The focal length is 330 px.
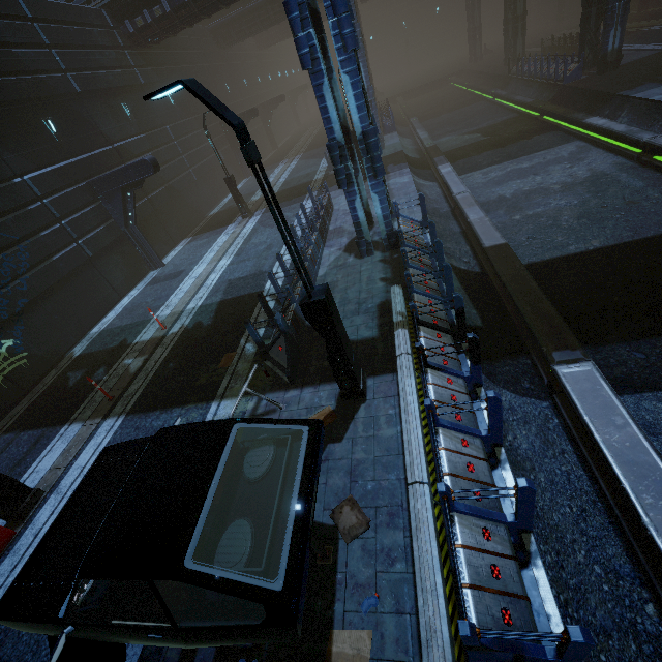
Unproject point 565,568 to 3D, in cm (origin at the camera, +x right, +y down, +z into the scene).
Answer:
(302, 306, 426)

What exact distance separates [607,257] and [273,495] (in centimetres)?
1067

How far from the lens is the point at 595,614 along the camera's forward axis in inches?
156

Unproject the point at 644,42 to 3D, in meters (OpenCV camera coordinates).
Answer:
(20.55, -18.86, 21.67)

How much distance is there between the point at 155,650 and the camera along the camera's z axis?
457 cm

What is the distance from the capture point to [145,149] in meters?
19.8

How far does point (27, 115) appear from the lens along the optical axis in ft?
45.4

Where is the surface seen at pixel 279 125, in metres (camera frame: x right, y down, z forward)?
(-7.24, -29.04, 46.81)

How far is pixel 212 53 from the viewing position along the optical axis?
30.7 m

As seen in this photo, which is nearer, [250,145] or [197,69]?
[250,145]

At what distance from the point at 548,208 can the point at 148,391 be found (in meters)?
14.8

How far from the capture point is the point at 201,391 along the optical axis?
868 centimetres

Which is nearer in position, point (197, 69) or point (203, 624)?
point (203, 624)

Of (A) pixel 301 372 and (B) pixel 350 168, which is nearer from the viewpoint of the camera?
(A) pixel 301 372

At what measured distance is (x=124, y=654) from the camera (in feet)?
12.2

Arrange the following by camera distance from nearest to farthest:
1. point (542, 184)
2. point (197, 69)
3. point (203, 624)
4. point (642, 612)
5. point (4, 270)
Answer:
point (203, 624)
point (642, 612)
point (4, 270)
point (542, 184)
point (197, 69)

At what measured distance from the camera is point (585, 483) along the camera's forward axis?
17.4 ft

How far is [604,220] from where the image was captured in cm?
1045

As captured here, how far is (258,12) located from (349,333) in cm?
3692

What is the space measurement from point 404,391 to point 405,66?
8119cm

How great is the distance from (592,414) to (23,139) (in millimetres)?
20804

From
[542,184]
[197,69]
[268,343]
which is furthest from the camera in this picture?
[197,69]

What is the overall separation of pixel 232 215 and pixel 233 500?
2169 cm
